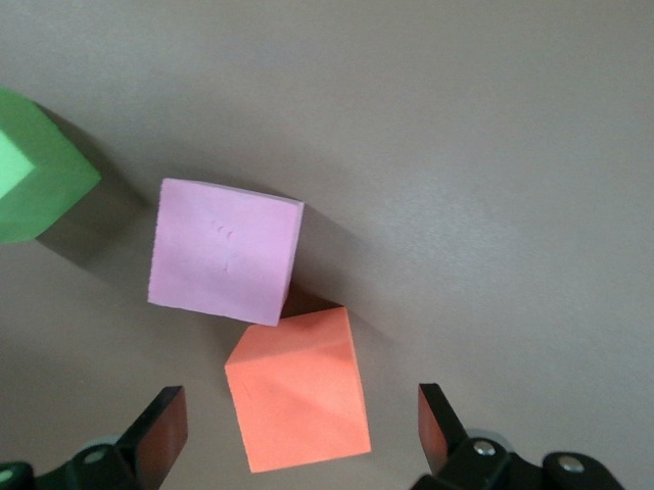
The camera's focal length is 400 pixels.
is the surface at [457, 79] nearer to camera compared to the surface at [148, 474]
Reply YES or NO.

NO

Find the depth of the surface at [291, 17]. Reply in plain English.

Relative to the camera, the surface at [291, 17] sits at a depth of 22.5 centimeters.

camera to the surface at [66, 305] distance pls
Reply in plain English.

The surface at [66, 305] is at a depth of 24.6 centimeters.

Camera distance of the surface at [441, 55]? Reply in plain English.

The z-distance from the camera to the surface at [441, 55] is 22.9 centimeters.

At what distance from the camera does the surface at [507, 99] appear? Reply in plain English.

The surface at [507, 99] appears at a camera distance of 23.2 centimeters.

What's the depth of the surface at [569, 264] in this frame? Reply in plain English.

The surface at [569, 264] has a depth from the camera of 24.5 centimeters.

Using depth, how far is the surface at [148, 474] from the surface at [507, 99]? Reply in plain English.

The segment joining the surface at [148, 474] and the surface at [507, 99] has a length of 25.0 centimeters.

